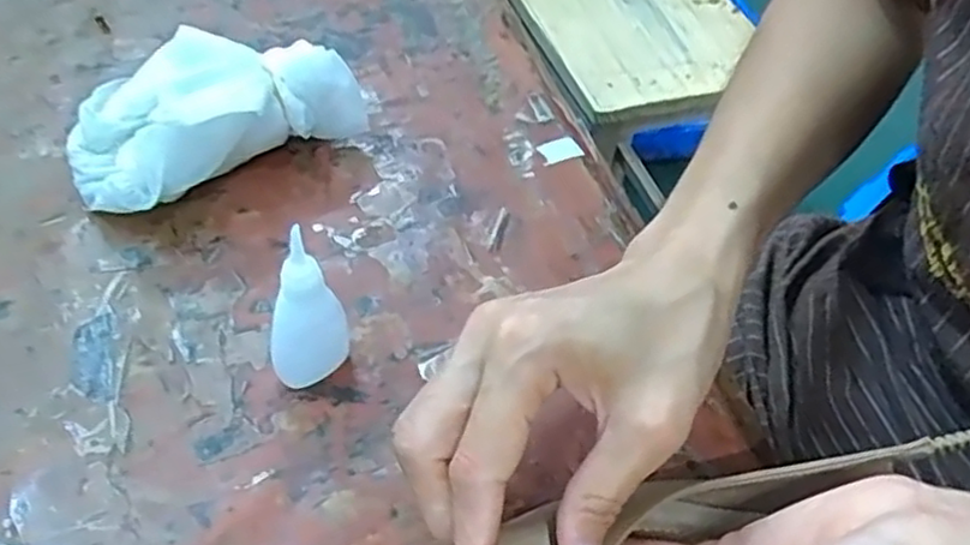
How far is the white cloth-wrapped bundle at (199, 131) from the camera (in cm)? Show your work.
Edge pixels: (67, 160), (345, 62)
True size ≈ 14.5 cm
Apparent size = √((345 - 67)² + (160 - 62)²) = 295 px
Focal length ≈ 780 px
Depth = focal length × true size / apparent size = 780 × 14.5 / 295 = 38.3 cm
